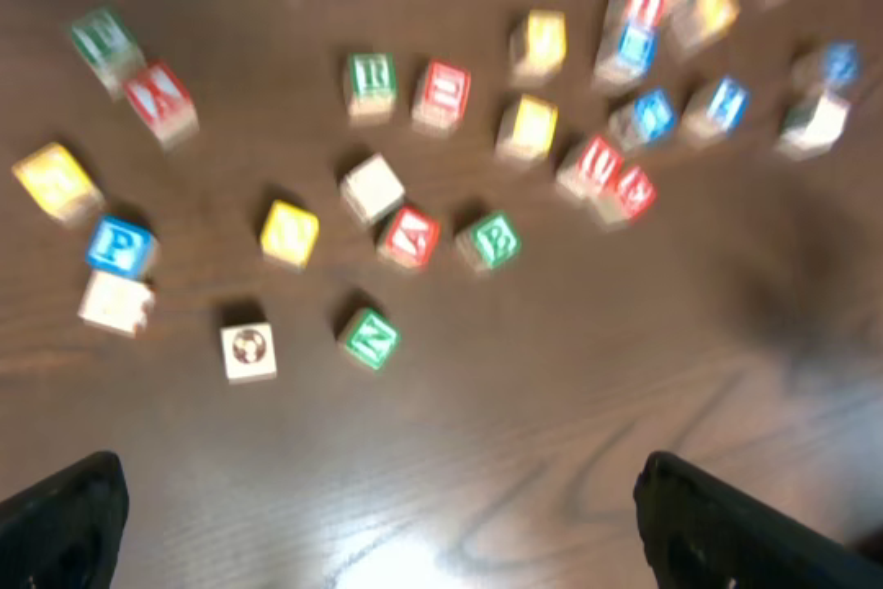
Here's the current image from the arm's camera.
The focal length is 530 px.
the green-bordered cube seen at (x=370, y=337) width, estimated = 3.4 cm
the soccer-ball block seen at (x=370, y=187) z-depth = 35.0 cm
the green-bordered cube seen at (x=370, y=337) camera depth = 34.7 cm
